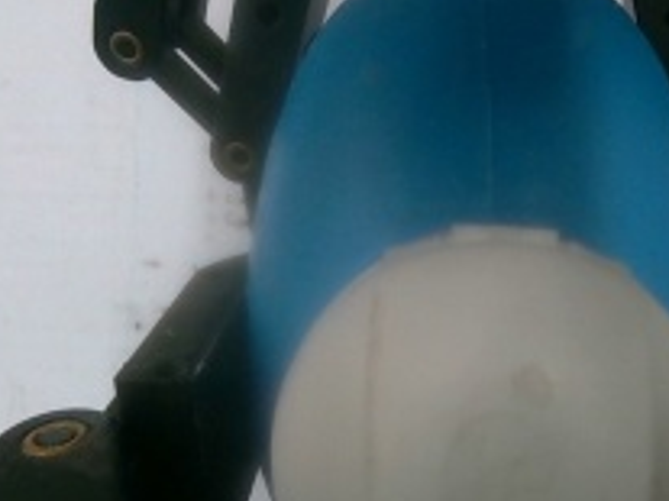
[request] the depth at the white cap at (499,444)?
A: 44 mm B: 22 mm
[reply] A
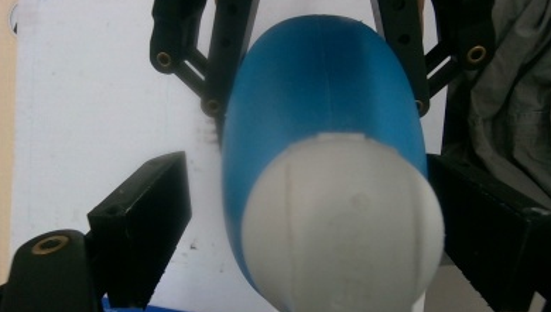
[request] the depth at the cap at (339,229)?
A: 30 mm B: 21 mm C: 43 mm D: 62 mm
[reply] C
